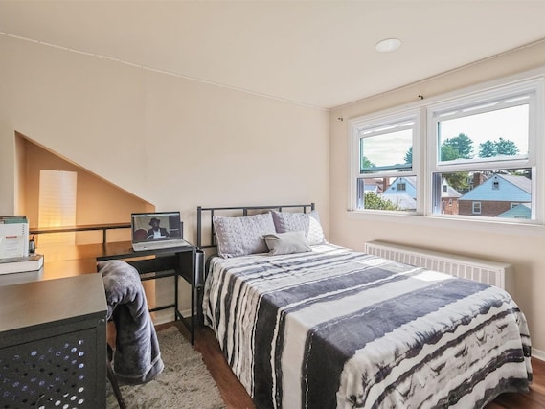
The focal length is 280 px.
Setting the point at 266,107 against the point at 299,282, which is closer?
the point at 299,282

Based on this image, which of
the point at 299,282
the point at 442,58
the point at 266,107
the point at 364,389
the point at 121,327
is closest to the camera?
the point at 364,389

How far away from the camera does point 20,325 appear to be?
805 mm

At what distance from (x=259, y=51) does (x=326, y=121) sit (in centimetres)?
181

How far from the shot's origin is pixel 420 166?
286 cm

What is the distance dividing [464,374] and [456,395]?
108 millimetres

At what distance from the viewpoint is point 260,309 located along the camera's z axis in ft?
5.66

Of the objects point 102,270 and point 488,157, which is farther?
point 488,157

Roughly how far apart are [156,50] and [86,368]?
7.17 feet

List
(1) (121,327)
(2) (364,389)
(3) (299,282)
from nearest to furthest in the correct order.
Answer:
(2) (364,389), (1) (121,327), (3) (299,282)

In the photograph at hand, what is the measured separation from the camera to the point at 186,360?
211 cm

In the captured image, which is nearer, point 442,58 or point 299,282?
point 299,282

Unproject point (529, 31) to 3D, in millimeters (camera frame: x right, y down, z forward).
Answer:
(1775, -1198, 1952)

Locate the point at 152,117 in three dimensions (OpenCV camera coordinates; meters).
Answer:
(-1.08, -0.79, 2.57)

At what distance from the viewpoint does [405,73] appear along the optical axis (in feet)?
8.61

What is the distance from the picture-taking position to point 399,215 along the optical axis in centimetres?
305

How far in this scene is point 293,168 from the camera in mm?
3516

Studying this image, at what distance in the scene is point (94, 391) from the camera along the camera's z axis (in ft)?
2.97

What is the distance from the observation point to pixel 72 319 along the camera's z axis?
86 cm

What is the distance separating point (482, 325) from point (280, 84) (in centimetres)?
255

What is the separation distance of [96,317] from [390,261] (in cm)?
222

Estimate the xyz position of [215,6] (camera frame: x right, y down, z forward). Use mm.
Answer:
(-338, -1173, 1681)

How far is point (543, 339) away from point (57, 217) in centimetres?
398
